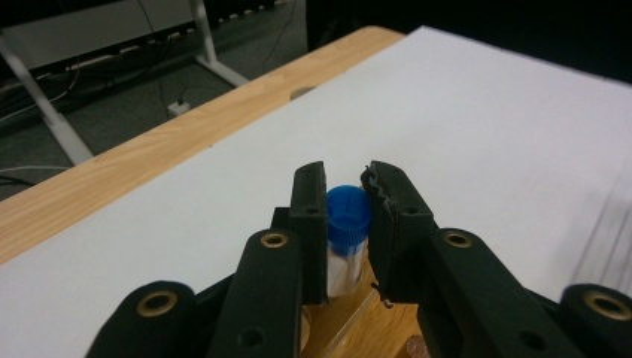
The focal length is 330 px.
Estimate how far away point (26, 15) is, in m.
1.182
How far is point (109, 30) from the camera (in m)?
1.330
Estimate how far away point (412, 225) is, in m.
0.074
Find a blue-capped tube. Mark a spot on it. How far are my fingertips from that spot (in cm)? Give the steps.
Where the fingertips would meet: at (343, 200), depth ≈ 11.4 cm
Blue-capped tube: at (348, 214), depth ≈ 8.7 cm
Forward = object depth - fingertip depth = 8.7 - 11.4 = -2.7 cm
Right of the fingertips ≈ -0.1 cm
Down from the fingertips ≈ 0.2 cm
Straight-line distance = √(forward² + right² + down²) = √((-2.7)² + (-0.1)² + 0.2²) = 2.7 cm
